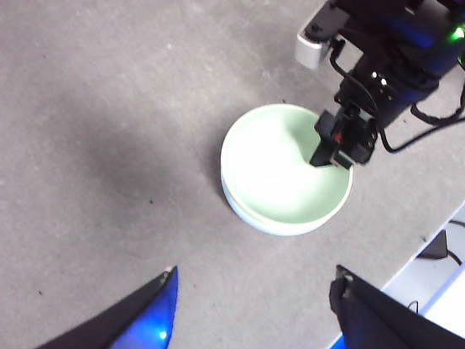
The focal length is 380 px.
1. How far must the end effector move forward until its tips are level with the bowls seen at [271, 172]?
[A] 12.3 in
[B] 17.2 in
[A]
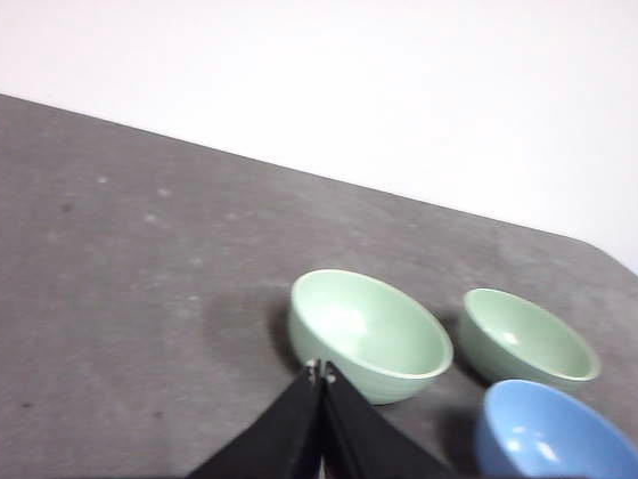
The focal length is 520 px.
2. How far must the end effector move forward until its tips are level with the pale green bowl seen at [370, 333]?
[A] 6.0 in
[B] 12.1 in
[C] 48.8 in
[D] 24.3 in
[B]
